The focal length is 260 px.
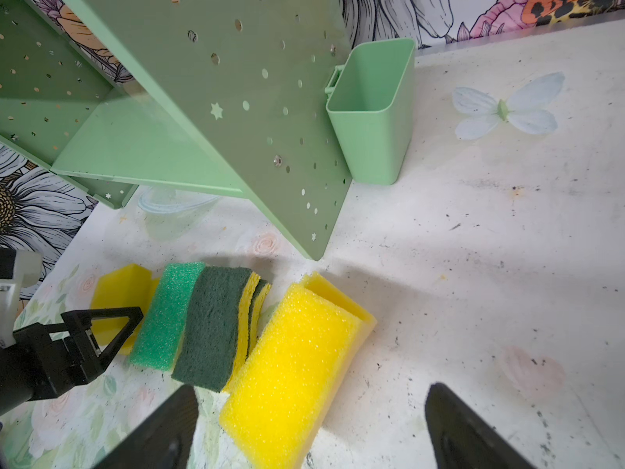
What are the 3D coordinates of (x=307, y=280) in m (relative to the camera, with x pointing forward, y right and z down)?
(0.247, -0.005, 0.041)

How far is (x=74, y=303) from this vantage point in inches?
18.72

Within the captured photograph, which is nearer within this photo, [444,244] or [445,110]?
[444,244]

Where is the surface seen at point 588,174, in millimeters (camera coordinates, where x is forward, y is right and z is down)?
(237, 245, -49)

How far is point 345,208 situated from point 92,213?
631 millimetres

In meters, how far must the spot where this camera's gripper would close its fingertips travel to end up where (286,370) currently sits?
0.11

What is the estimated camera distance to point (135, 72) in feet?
0.44

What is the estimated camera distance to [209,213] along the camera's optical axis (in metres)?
0.43

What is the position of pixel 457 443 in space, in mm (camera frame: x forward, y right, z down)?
(72, 41, 55)

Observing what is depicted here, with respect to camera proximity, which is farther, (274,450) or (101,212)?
(101,212)

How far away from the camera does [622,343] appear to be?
0.18 m

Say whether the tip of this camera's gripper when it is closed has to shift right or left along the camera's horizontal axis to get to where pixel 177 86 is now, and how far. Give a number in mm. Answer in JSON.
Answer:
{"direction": "left", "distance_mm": 71}

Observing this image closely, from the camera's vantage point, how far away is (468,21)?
1.270 ft

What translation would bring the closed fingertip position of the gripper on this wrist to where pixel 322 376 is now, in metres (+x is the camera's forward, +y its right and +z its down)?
(0.088, 0.008, 0.038)

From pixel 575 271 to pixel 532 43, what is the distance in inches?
10.93

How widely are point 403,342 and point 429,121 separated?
0.26 m

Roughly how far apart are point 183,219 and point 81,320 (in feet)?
0.72

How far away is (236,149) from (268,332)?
133 millimetres

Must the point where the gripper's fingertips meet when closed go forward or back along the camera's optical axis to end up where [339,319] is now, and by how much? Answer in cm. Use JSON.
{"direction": "forward", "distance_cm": 10.2}

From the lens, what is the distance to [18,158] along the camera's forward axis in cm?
56.0

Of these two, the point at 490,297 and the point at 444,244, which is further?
the point at 444,244

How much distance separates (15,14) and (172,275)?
0.48m

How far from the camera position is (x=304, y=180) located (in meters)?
0.25

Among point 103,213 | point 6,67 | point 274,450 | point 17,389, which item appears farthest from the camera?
point 103,213

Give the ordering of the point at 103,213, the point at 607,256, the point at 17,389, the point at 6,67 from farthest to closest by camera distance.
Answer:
the point at 103,213
the point at 6,67
the point at 17,389
the point at 607,256

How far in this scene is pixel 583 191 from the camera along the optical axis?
9.11 inches

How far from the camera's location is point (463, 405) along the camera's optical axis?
78 mm
